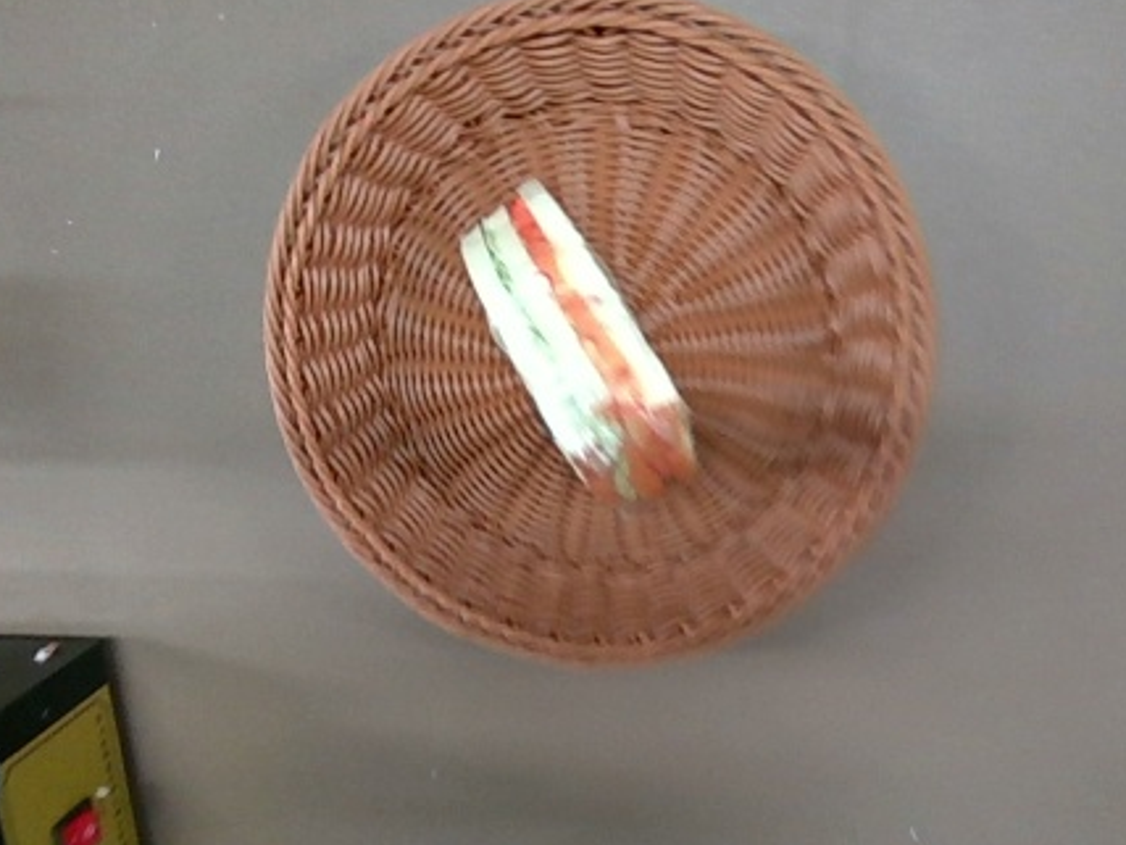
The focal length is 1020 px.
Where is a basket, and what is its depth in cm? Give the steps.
Pixel: (745, 211)
Edge pixels: (267, 325), (932, 325)
Size in the image = 932 − 267 = 665 px
Actual size ≈ 29.1 cm
Depth = focal length × actual size ÷ size in the image = 1020 × 29.1 ÷ 665 = 44.6 cm
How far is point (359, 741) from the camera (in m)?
0.57
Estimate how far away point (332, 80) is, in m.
0.47
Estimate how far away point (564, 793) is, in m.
0.58
